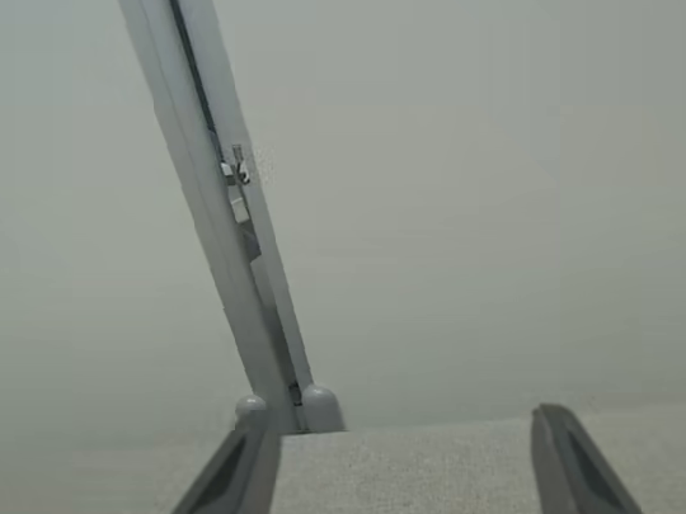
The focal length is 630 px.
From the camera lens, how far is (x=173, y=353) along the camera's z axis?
685 mm

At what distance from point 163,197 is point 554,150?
35.7cm

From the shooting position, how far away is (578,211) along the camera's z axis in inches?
21.76

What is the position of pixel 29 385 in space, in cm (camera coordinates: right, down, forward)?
(-36.1, 14.9, 73.9)

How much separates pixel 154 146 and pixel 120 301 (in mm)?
171

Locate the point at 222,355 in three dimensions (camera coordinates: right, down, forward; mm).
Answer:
(-128, 106, 675)

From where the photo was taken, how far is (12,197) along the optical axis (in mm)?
651

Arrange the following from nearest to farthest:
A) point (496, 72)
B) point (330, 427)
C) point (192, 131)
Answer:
1. point (496, 72)
2. point (192, 131)
3. point (330, 427)

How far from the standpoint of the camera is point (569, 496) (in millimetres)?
78

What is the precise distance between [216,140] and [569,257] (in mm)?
338

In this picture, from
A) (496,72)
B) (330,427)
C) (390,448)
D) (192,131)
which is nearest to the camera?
(390,448)

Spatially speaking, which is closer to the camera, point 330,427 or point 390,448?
point 390,448

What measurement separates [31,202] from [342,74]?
329 millimetres

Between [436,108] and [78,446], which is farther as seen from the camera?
[78,446]

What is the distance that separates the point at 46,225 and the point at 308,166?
27.2 cm

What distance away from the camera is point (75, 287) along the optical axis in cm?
67.6

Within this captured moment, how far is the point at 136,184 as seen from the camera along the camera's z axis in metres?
0.622

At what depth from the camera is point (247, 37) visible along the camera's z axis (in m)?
0.564

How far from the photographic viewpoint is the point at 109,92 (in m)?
0.595

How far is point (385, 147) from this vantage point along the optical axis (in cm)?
57.1

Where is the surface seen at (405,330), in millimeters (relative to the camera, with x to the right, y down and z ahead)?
(63, 74, 632)

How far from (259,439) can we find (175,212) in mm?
555

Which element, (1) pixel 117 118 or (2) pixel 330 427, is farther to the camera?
(2) pixel 330 427
